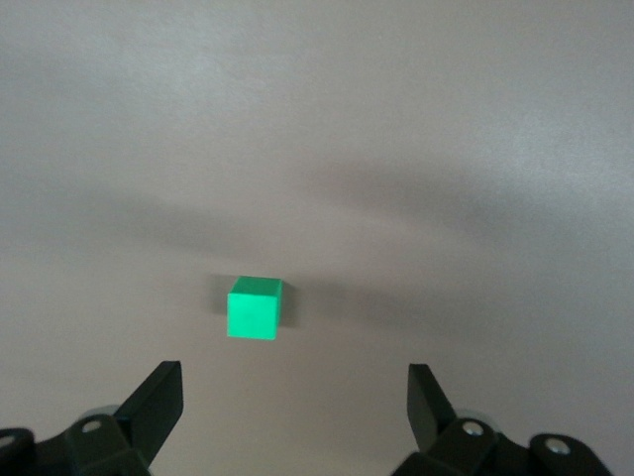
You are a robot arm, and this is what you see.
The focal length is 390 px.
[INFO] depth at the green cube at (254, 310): 27 cm
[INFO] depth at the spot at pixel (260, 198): 27 cm
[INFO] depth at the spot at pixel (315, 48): 24 cm
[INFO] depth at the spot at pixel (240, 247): 28 cm
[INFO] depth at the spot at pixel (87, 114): 26 cm
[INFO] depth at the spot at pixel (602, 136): 25 cm
